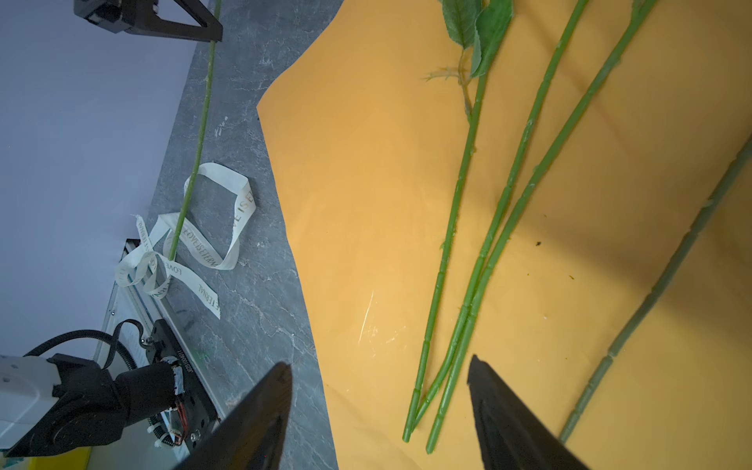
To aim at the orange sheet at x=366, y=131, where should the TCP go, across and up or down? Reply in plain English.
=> 0.9 cm left and 5.0 cm up to line up with the orange sheet at x=366, y=131.
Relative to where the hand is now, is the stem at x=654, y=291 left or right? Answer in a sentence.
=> Pretty sure it's right.
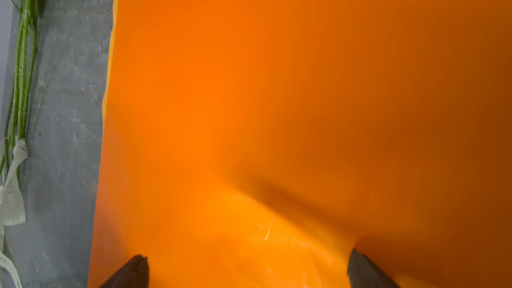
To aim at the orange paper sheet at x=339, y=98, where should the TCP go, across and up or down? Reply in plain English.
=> 3.9 cm right and 5.8 cm up to line up with the orange paper sheet at x=339, y=98.
